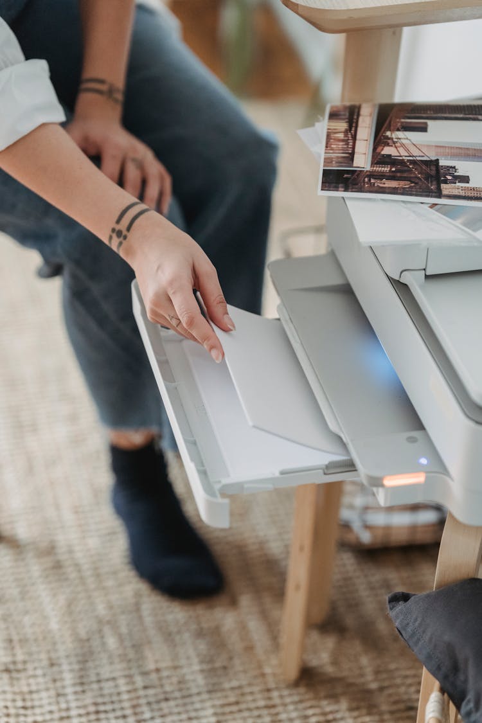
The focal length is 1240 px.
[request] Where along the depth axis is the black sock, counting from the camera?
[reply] Around 1.84 metres.
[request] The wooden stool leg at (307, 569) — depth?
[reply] Somewhere near 1.56 metres.
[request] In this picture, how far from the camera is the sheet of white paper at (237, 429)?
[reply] It's about 1.23 metres away.
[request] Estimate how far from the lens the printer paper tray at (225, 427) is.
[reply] I'd say 1.23 metres.
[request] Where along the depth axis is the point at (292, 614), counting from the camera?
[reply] Roughly 1.61 metres.
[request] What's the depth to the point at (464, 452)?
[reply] About 1.12 metres.
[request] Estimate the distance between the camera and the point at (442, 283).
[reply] Roughly 1.22 metres from the viewpoint.
